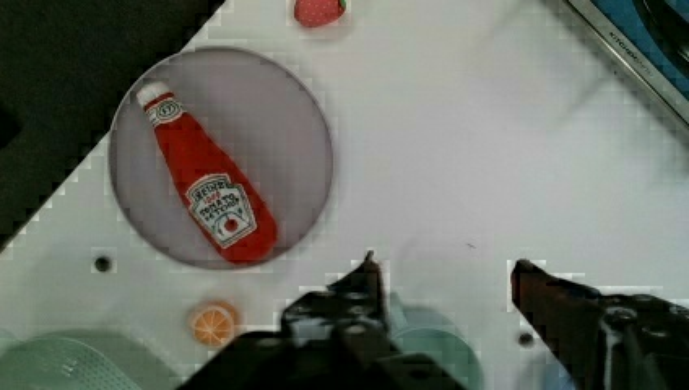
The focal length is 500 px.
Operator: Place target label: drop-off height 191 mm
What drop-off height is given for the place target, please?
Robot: 191 mm
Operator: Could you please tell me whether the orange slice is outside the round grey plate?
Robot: Yes, it is.
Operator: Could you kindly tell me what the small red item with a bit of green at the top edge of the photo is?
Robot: It looks like a strawberry.
Operator: What's the distance to the spot at (x=43, y=320) from the camera position?
Robot: about 58.1 cm
Operator: How far is the spot at (x=270, y=223) beyond the spot at (x=319, y=332) as seen from the camera?
Robot: about 43.8 cm
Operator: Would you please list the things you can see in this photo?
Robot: A ketchup bottle on a round grey plate, a strawberry, an orange slice, greenish items at the bottom edge, a blue item with a metallic edge in a corner, and black gripper fingers are on or above a white surface.
